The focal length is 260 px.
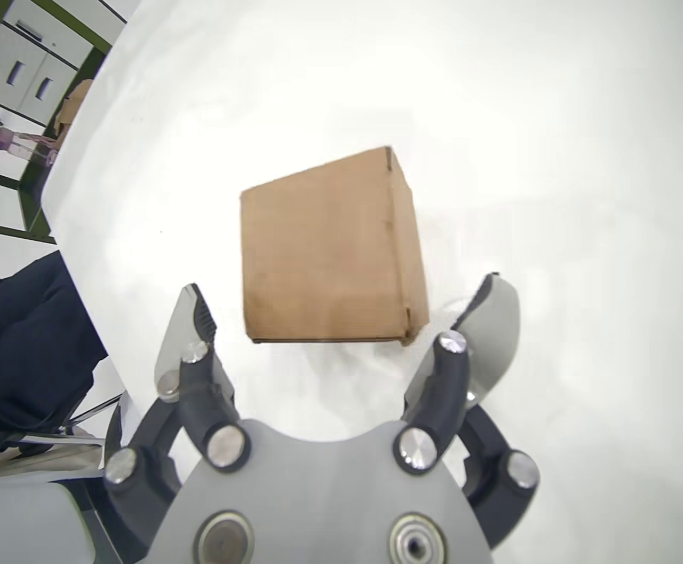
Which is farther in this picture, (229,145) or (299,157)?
(229,145)

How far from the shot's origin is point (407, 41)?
0.645 ft

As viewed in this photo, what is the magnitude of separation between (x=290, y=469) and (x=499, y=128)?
217 millimetres

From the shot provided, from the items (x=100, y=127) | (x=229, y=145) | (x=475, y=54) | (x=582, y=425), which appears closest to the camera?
(x=582, y=425)

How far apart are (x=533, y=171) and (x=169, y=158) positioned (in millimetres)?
360

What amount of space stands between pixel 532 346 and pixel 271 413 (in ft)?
0.65

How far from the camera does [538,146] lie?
0.507 feet

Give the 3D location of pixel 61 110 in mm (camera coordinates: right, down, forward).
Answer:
(-914, -540, 774)

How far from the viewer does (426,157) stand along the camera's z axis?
0.599ft

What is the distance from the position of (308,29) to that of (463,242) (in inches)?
10.04

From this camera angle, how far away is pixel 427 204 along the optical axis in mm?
179

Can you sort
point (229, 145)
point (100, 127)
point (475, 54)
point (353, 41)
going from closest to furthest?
1. point (475, 54)
2. point (353, 41)
3. point (229, 145)
4. point (100, 127)

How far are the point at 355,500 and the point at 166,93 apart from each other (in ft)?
1.44

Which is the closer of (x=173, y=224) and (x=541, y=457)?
(x=541, y=457)

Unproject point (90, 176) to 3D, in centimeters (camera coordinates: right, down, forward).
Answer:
(-36.7, -14.2, 36.6)

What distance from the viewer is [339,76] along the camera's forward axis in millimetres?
219

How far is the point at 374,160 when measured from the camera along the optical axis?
10.8 cm

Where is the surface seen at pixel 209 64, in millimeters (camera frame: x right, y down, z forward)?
(-144, -244, 288)

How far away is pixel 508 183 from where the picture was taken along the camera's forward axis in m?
0.16

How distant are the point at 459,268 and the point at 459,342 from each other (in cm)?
10.1

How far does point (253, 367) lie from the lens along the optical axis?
0.22 meters

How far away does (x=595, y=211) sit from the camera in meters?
0.14

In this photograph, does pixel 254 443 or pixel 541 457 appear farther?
pixel 541 457
